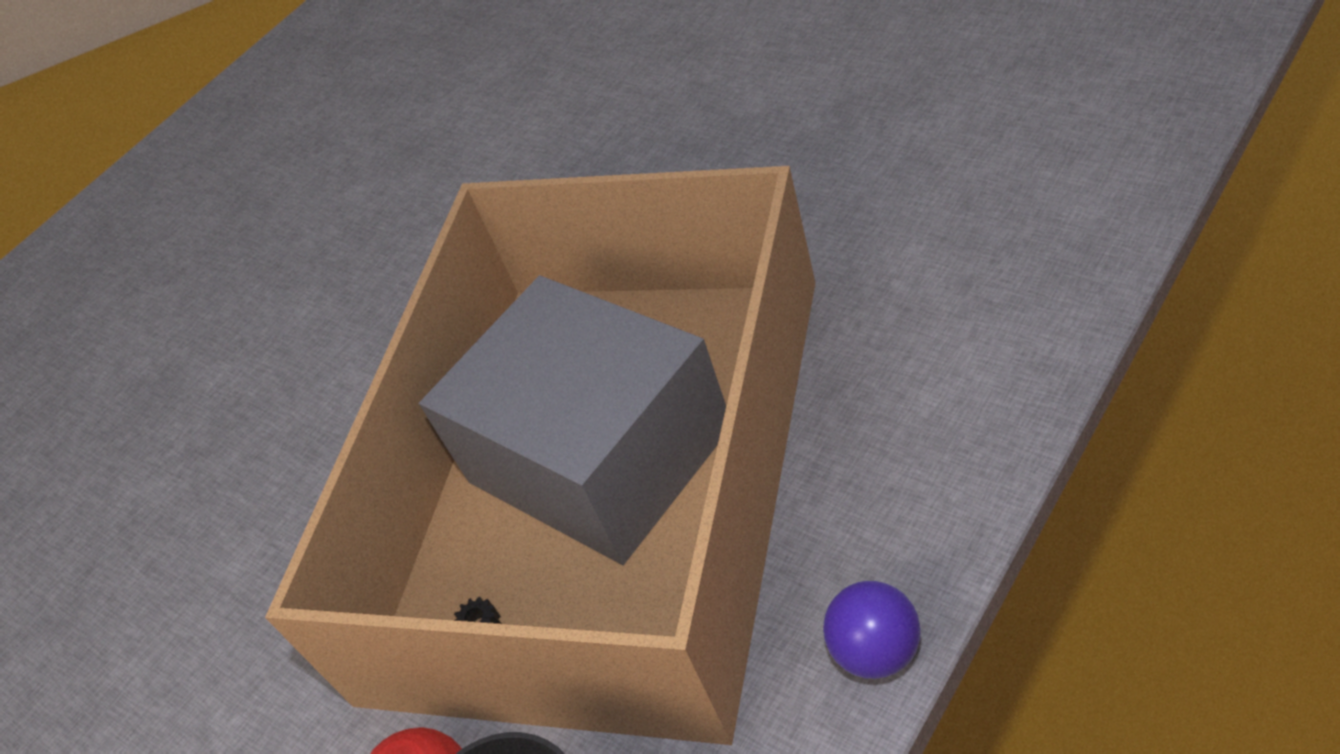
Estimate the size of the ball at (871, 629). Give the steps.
True size ~ 5.5 cm
Edges: (823, 629), (920, 629)
Size in the image = 920 - 823 = 97 px
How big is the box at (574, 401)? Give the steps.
True size ~ 17.6 cm
Edges: (486, 332), (683, 486)
Size in the image = sqrt((683 - 486)**2 + (486 - 332)**2) = 250 px
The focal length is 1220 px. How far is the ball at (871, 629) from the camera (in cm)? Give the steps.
Distance from the camera = focal length * true size / size in the image = 1220 * 5.5 / 97 = 69.2 cm
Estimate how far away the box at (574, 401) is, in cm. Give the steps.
Distance from the camera = focal length * true size / size in the image = 1220 * 17.6 / 250 = 85.9 cm
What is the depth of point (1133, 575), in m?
1.644
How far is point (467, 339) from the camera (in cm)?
94.1
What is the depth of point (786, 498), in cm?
82.8
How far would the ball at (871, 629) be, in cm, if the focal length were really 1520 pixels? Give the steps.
Distance from the camera = focal length * true size / size in the image = 1520 * 5.5 / 97 = 86.2 cm
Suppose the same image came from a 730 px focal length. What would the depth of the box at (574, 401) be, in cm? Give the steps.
Distance from the camera = focal length * true size / size in the image = 730 * 17.6 / 250 = 51.4 cm
